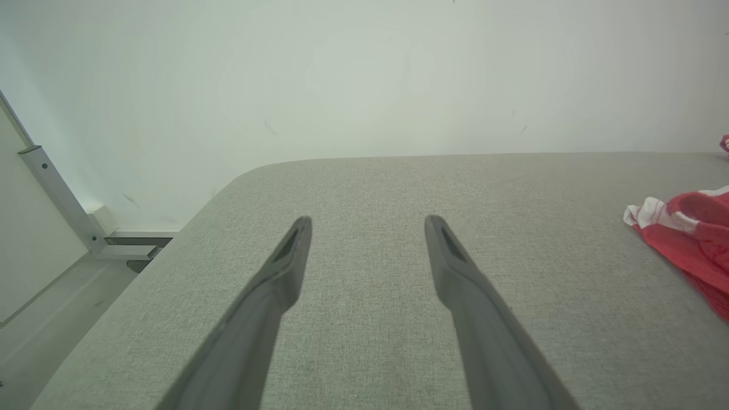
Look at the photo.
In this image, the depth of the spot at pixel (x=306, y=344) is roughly 21.2 cm.
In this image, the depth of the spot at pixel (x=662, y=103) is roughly 58.0 cm.
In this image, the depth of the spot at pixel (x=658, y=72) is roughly 54.9 cm.
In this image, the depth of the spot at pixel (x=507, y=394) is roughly 5.4 cm.
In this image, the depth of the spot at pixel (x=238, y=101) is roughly 63.8 cm.
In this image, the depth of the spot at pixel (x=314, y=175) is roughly 44.9 cm.
